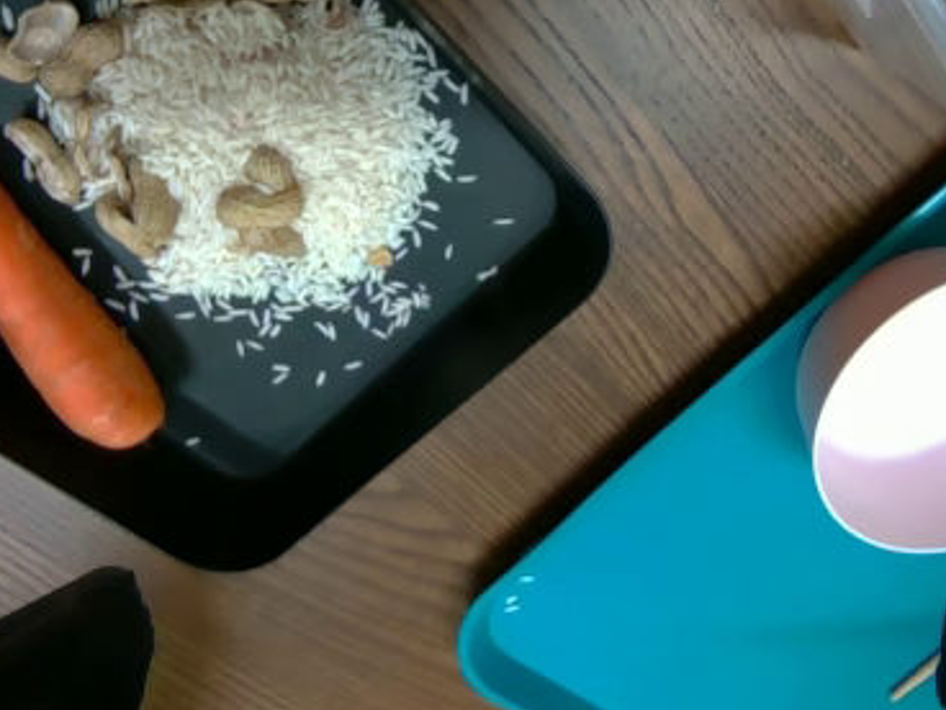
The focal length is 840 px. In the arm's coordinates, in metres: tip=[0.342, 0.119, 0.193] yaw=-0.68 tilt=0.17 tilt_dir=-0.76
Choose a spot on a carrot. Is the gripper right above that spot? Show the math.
Carrot: at (1, 243)
Where the gripper would land: (448, 150)
Offset right in the image ≈ -0.134 m
Offset up in the image ≈ -0.019 m
Image right, in the arm's axes = (cos(yaw), sin(yaw)) = (cos(-0.68), sin(-0.68)) = (0.778, -0.629)
Image up, in the arm's axes = (-sin(yaw), cos(yaw)) = (0.629, 0.778)
Move = offset right · image right + offset up · image up = -0.134 · (0.778, -0.629) + (-0.019) · (0.629, 0.778) = (-0.116, 0.070) m
New position = tip + move = (0.342, 0.119) + (-0.116, 0.070) = (0.226, 0.189) m
Length of the move = √((-0.116)² + 0.070²) = 0.135 m
Lined up (within 0.02 m)? 0.135 ≥ 0.02, so no
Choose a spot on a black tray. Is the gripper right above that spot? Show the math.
Black tray: at (492, 294)
Where the gripper would land: (448, 150)
Offset right in the image ≈ 0.013 m
Offset up in the image ≈ -0.053 m
Image right, in the arm's axes = (cos(yaw), sin(yaw)) = (cos(-0.68), sin(-0.68)) = (0.778, -0.629)
Image up, in the arm's axes = (-sin(yaw), cos(yaw)) = (0.629, 0.778)
Move = offset right · image right + offset up · image up = 0.013 · (0.778, -0.629) + (-0.053) · (0.629, 0.778) = (-0.023, -0.049) m
New position = tip + move = (0.342, 0.119) + (-0.023, -0.049) = (0.319, 0.070) m
Length of the move = √((-0.023)² + (-0.049)²) = 0.054 m
Lined up (within 0.02 m)? 0.054 ≥ 0.02, so no
